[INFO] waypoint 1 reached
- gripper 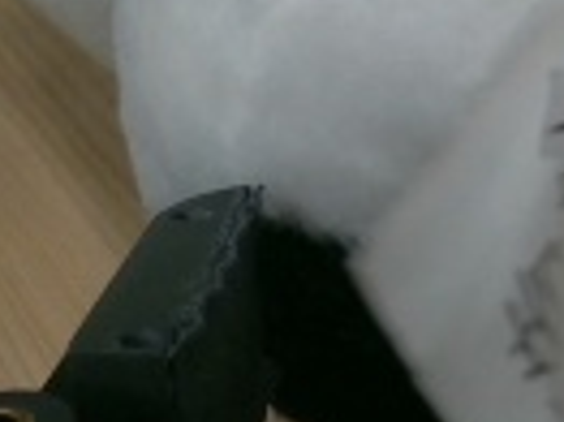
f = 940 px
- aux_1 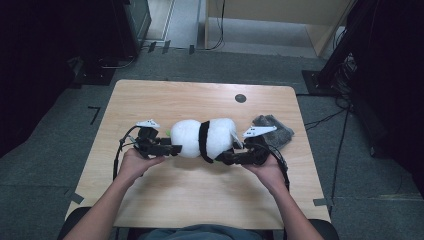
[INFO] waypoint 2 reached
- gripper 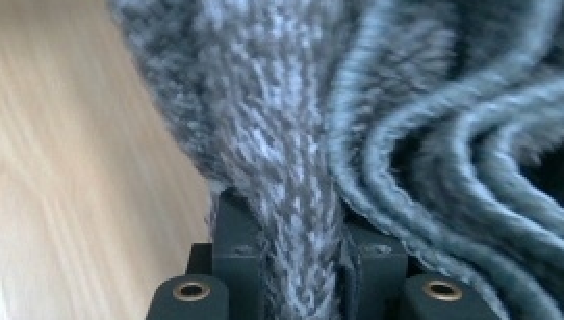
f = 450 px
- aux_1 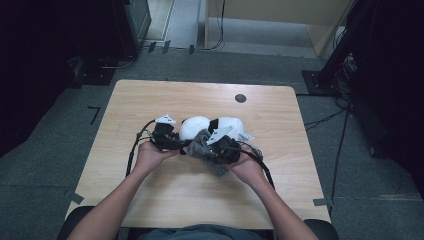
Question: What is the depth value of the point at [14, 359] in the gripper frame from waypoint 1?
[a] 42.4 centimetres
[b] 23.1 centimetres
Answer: b

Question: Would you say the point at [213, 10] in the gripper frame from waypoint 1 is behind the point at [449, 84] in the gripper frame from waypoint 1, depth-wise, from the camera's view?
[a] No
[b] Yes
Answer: b

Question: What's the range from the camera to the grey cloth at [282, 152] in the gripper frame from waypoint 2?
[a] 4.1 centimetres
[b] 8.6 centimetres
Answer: b

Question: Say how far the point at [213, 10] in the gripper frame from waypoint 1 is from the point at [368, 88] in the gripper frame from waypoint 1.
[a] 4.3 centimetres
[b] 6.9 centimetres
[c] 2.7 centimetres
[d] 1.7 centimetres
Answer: c

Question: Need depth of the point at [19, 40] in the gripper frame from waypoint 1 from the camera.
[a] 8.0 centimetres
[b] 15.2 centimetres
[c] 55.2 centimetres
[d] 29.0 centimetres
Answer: d

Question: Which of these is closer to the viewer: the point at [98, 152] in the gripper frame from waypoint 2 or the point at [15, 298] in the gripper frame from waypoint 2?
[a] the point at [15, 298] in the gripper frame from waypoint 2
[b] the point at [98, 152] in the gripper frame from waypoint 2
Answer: a

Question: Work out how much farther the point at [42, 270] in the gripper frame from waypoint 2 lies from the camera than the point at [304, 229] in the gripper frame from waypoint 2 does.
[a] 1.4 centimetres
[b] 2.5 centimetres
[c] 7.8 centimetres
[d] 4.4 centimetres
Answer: c

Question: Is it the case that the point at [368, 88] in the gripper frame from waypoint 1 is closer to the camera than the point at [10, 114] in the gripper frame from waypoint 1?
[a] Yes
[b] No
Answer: a

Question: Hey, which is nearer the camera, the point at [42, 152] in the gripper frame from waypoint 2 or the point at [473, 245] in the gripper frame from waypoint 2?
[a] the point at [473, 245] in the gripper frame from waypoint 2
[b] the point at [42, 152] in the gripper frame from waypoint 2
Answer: a

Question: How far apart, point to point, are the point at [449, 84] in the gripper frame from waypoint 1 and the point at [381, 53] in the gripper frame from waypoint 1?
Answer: 0.9 centimetres

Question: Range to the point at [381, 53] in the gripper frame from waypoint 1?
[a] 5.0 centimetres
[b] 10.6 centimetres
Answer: b

